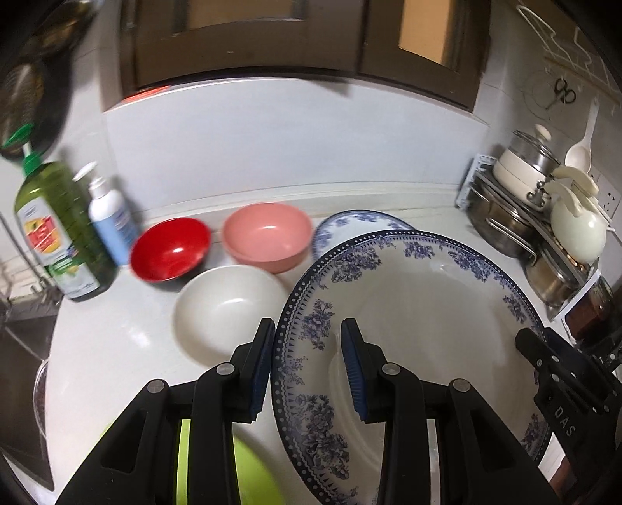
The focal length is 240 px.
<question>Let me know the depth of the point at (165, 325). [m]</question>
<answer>approx. 0.259 m</answer>
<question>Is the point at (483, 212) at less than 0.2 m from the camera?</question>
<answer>nope</answer>
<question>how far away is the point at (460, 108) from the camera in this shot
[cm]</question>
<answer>approx. 38.7 cm</answer>
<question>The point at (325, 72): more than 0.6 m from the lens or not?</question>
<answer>nope</answer>
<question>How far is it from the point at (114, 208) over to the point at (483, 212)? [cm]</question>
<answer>approx. 69.3 cm</answer>
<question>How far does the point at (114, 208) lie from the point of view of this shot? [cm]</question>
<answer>approx. 24.1 cm</answer>
